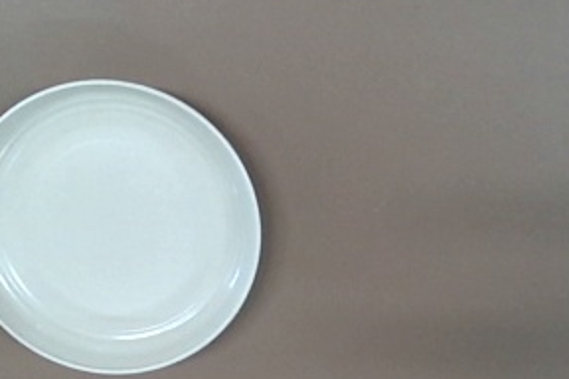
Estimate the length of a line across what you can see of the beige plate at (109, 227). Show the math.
Actual size ≈ 20.2 cm
Opposite edges: (108, 81), (108, 374)
Size in the image = 374 - 81 = 293 px
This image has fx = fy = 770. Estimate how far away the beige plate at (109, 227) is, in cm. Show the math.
Distance = focal length * actual size / size in the image = 770 * 20.2 / 293 = 53.1 cm
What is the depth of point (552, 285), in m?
0.526
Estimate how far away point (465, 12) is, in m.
0.475
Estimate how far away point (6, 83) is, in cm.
49.8
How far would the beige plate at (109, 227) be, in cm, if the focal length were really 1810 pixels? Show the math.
Distance = focal length * actual size / size in the image = 1810 * 20.2 / 293 = 124.8 cm
